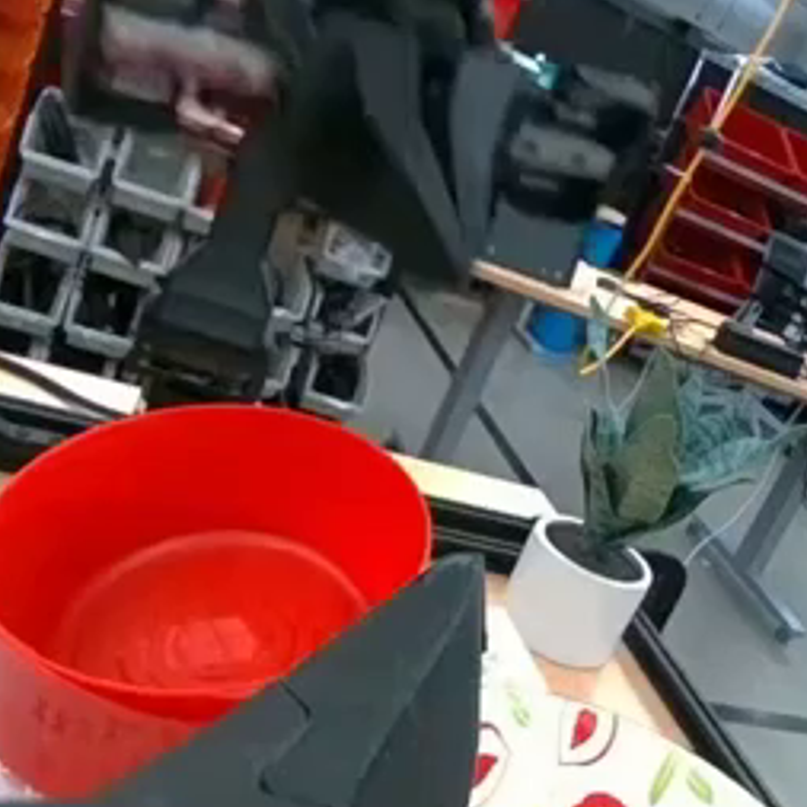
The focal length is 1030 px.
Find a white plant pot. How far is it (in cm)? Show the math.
Pixel: (569, 604)
Endpoints: (518, 567), (626, 624)
Span in the image = sqrt((626 - 518)**2 + (624 - 567)**2) = 122 px
True span ~ 8.7 cm
Depth = focal length * true span / span in the image = 1030 * 8.7 / 122 = 73.5 cm
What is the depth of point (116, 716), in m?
0.231
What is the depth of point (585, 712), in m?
0.256
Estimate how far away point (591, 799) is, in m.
0.257
